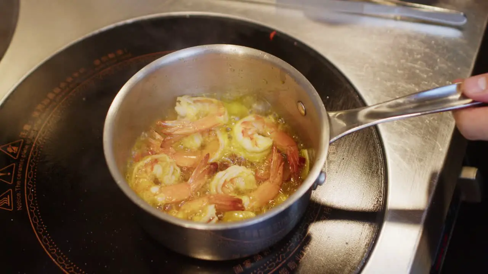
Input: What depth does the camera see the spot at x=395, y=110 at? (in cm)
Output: It's roughly 36.7 cm from the lens.
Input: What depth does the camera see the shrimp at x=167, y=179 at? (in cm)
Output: It's roughly 39.1 cm from the lens.
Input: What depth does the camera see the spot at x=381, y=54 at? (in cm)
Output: It's roughly 48.6 cm from the lens.
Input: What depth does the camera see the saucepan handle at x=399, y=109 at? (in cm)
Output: It's roughly 36.7 cm from the lens.
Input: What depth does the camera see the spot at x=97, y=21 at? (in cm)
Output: It's roughly 51.5 cm from the lens.
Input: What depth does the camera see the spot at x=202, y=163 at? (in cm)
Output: It's roughly 40.3 cm from the lens.
